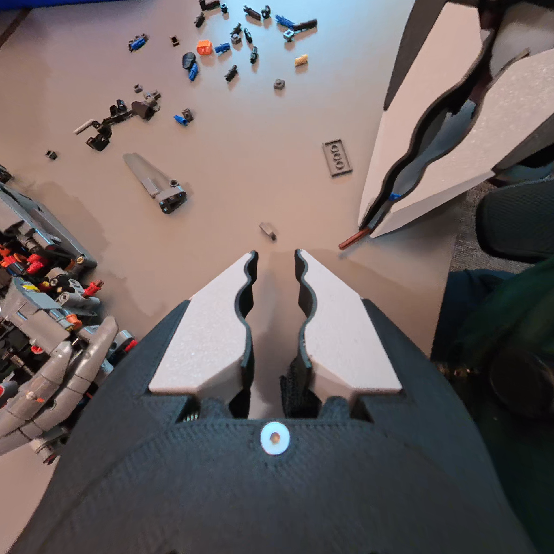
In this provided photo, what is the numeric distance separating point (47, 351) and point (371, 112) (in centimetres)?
28.1

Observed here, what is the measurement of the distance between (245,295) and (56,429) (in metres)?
0.159

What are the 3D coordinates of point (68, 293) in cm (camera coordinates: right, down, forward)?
(-14.2, 1.1, 15.8)

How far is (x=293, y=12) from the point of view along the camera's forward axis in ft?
0.787

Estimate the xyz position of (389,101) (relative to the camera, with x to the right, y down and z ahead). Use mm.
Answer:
(59, -92, 122)

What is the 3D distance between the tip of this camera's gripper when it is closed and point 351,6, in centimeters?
27.2

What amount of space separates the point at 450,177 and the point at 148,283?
20.5cm

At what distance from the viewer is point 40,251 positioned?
0.168 m

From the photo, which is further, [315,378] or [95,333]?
[95,333]

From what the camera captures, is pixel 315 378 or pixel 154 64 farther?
pixel 154 64

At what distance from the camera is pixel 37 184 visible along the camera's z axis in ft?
0.757

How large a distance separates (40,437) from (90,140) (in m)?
0.247

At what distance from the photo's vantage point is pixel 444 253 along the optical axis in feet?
0.503

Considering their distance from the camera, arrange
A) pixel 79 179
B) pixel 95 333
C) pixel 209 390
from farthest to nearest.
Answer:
pixel 79 179, pixel 95 333, pixel 209 390

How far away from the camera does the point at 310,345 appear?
0.244 ft

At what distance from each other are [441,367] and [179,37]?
404 millimetres

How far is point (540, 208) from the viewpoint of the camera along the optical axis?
0.206 m

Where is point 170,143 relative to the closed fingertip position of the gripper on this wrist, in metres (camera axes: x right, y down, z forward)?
(-0.100, -0.110, 0.066)

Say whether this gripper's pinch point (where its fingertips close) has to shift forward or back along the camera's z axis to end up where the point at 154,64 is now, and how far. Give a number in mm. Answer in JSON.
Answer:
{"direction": "forward", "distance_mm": 102}

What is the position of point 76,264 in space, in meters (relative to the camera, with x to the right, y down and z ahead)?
(-0.157, -0.010, 0.183)

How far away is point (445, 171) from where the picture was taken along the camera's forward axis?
11.4 cm

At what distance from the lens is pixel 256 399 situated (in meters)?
0.147

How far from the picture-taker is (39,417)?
133mm

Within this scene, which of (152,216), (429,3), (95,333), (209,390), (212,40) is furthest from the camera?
(212,40)

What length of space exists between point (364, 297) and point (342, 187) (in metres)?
0.085

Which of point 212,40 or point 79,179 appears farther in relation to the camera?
point 212,40

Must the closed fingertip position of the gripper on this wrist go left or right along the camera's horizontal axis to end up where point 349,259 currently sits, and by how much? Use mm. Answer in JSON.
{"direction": "right", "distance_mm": 50}
